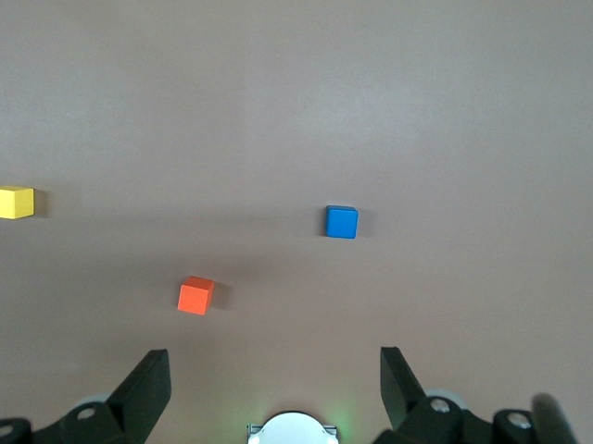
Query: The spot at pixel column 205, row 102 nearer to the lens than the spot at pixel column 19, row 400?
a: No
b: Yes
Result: b
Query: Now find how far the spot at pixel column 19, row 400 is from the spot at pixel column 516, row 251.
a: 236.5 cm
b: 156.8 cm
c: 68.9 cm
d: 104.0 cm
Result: d
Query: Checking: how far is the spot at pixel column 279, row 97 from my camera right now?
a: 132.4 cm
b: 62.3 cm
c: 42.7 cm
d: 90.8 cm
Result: b
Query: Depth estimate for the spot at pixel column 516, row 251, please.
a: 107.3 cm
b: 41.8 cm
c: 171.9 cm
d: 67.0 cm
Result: d
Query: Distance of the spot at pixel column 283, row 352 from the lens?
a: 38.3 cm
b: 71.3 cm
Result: b
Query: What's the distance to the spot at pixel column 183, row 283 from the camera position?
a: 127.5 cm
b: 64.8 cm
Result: b
